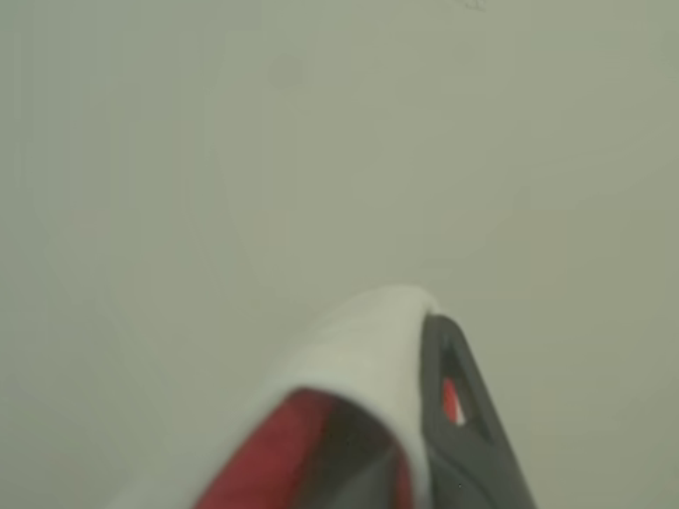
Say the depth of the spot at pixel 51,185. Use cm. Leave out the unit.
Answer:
39.4
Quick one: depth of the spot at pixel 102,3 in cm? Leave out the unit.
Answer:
37.6
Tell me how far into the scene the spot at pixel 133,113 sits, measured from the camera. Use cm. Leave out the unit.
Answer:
39.3
